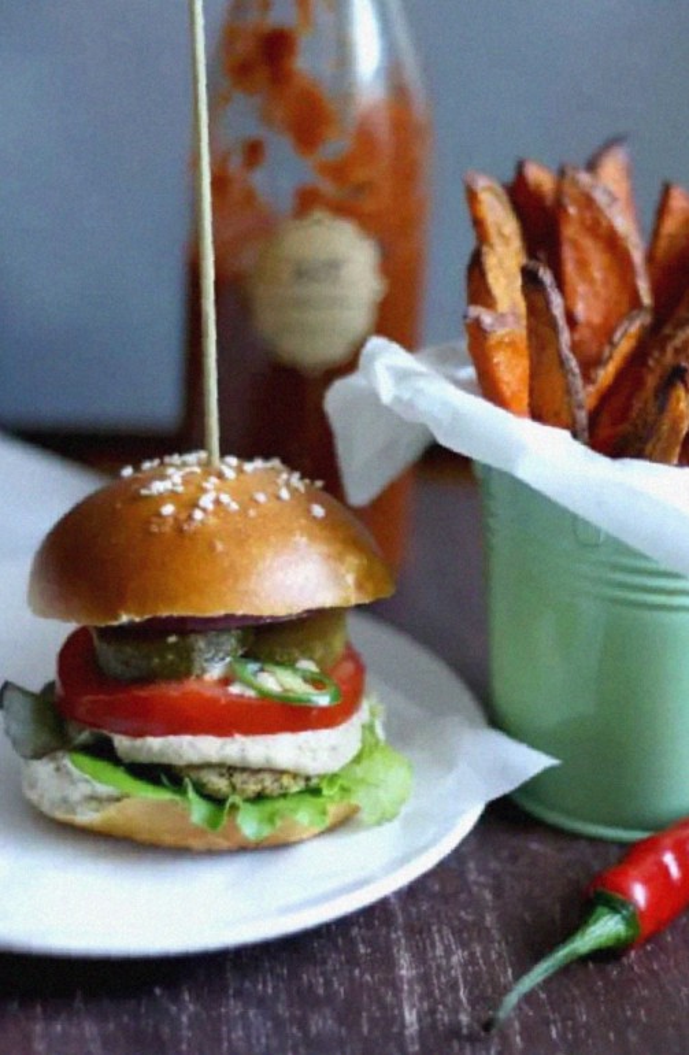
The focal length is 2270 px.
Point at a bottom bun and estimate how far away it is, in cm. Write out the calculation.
Location: (145, 813)
Endpoints: (22, 788), (340, 824)
Apparent size = sqrt((340 - 22)^2 + (824 - 788)^2) = 320 px
Real size ≈ 8.3 cm
Depth = focal length * real size / apparent size = 2270 * 8.3 / 320 = 58.9 cm
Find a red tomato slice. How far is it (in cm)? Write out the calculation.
Location: (188, 700)
Endpoints: (56, 692), (355, 709)
Apparent size = sqrt((355 - 56)^2 + (709 - 692)^2) = 299 px
Real size ≈ 7.8 cm
Depth = focal length * real size / apparent size = 2270 * 7.8 / 299 = 59.2 cm
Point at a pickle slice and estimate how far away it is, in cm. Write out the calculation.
Location: (167, 652)
Endpoints: (96, 655), (245, 650)
Apparent size = sqrt((245 - 96)^2 + (655 - 650)^2) = 149 px
Real size ≈ 3.9 cm
Depth = focal length * real size / apparent size = 2270 * 3.9 / 149 = 59.4 cm
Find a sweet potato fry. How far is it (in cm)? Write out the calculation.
Location: (596, 265)
Endpoints: (585, 171), (593, 374)
Apparent size = sqrt((593 - 585)^2 + (374 - 171)^2) = 203 px
Real size ≈ 5.7 cm
Depth = focal length * real size / apparent size = 2270 * 5.7 / 203 = 63.7 cm
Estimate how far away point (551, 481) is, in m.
0.590
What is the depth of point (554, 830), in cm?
64.6
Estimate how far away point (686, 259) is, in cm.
66.7
